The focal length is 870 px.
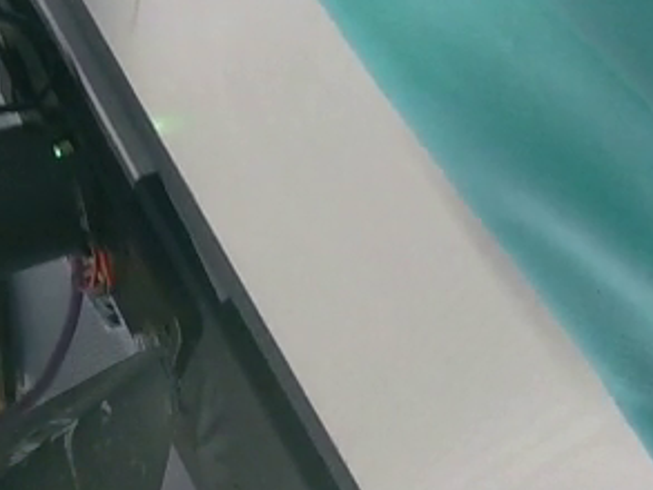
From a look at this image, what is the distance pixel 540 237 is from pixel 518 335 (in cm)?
3.3

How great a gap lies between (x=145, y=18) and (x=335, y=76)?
11.7 cm

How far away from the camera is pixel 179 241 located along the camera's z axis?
1.160 feet

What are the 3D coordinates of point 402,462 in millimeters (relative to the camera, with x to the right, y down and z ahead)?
(22, 63, 249)

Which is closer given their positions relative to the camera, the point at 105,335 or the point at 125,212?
the point at 125,212

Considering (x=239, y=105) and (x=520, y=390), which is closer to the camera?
(x=520, y=390)

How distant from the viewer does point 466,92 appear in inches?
6.48

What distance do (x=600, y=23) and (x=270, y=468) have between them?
9.76 inches

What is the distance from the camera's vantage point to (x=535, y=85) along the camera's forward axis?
0.152 meters

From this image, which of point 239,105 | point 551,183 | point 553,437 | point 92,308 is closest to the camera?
point 551,183

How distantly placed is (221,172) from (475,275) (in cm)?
12.5

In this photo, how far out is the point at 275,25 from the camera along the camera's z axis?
23.3cm

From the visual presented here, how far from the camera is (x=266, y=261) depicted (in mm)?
286

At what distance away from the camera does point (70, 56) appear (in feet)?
1.250

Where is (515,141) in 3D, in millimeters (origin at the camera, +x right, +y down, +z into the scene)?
(35, -19, 157)

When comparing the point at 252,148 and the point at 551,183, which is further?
the point at 252,148

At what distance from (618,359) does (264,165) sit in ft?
0.457

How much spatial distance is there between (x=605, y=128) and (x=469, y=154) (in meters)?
0.033

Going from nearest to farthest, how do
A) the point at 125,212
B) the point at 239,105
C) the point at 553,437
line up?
the point at 553,437
the point at 239,105
the point at 125,212

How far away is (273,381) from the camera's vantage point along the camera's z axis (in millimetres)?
315

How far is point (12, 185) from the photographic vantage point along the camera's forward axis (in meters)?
0.374

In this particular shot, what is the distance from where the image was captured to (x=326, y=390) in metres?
0.279

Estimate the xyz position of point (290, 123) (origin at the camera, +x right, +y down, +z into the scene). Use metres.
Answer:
(-0.009, -0.033, 0.242)
